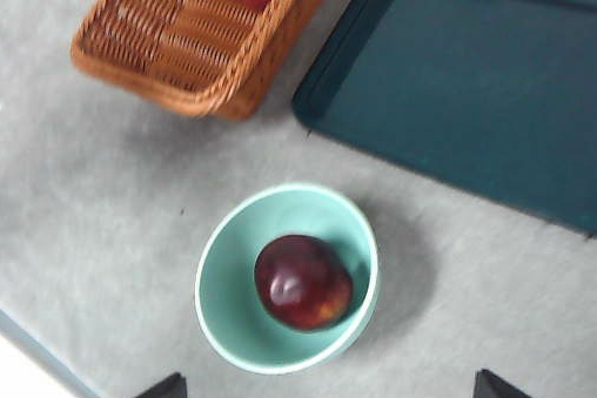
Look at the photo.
Teleop here, how wide is the plum at (303, 282) so I can set the jaws? (in cm) Tell me briefly. roughly 5.3 centimeters
Guess how far the dark flat tray at (509, 99) is from the lens. (in cm) Answer in a sentence. The camera is 36.1 centimeters from the dark flat tray at (509, 99).
Measure the bowl at (223, 289) to the plum at (303, 282), straight line. (in cm) Tell me briefly. Estimated: 7.1 centimeters.
Can you tell how far the bowl at (223, 289) is from the camera? (in cm) Answer in a sentence. The bowl at (223, 289) sits about 35.6 centimeters away.
